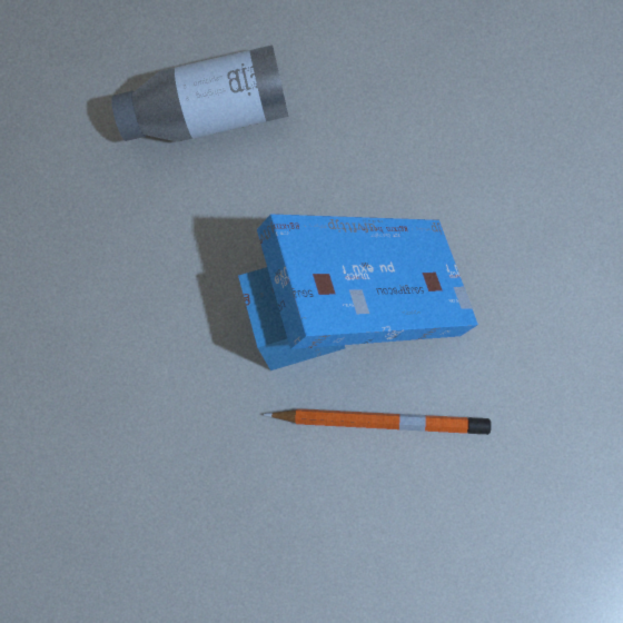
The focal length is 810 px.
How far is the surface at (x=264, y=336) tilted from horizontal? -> 0°.
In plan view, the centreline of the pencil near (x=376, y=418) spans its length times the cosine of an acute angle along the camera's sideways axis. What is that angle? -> 4°.
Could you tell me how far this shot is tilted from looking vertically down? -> 20°.
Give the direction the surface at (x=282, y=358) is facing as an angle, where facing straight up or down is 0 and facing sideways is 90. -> 90°.
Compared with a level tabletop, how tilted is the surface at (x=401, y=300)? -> 37°.
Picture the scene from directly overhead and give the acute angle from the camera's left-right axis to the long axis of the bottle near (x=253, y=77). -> 11°.
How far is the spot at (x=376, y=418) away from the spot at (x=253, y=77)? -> 223 mm.
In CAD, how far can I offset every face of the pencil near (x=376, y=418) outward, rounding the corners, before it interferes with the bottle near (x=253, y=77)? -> 186 mm.
